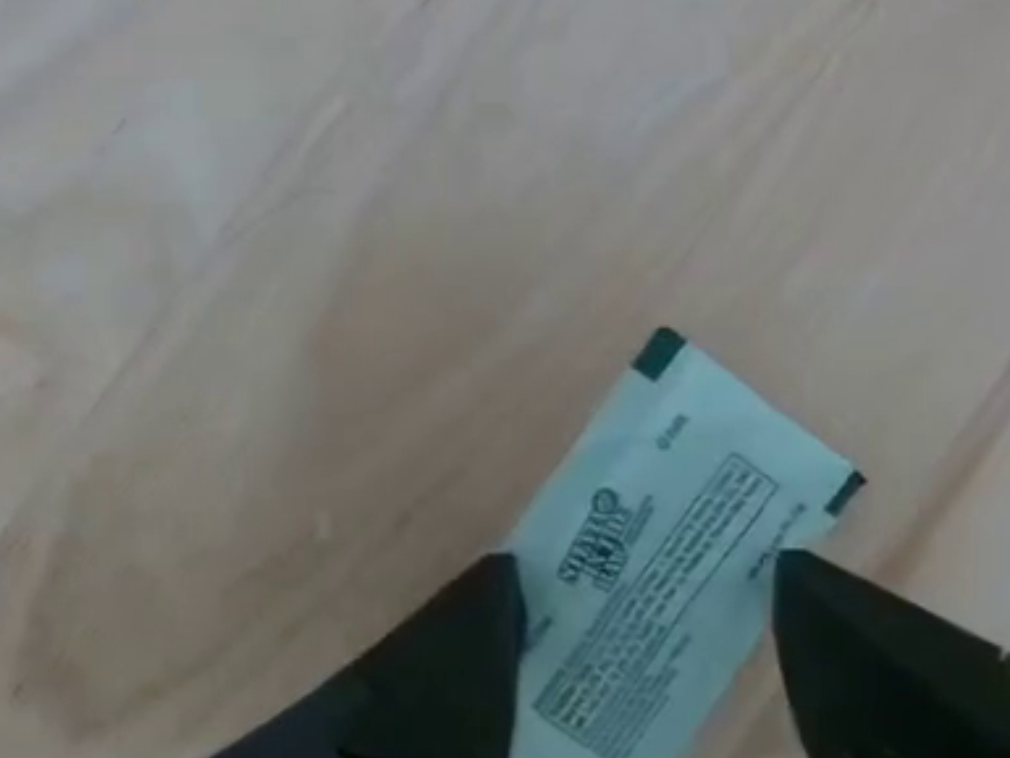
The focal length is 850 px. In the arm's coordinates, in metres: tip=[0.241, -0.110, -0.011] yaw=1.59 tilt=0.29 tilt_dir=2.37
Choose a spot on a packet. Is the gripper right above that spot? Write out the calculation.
Packet: pixel (607, 580)
Going straight down, the gripper lands at: (638, 580)
Error right in the picture ≈ -0.006 m
Error up in the picture ≈ 0.003 m
Picture right, in the arm's axes = (cos(yaw), sin(yaw)) = (cos(1.59), sin(1.59)) = (-0.019, 1.000)
Picture up, in the arm's axes = (-sin(yaw), cos(yaw)) = (-1.000, -0.019)
Move = error right × picture right + error up × picture up = -0.006 × (-0.019, 1.000) + 0.003 × (-1.000, -0.019) = (-0.003, -0.006) m
Goal = tip + move = (0.241, -0.110) + (-0.003, -0.006) = (0.238, -0.116) m
Length of the move = √((-0.003)² + (-0.006)²) = 0.007 m
Lined up (within 0.02 m)? 0.007 < 0.02, so yes
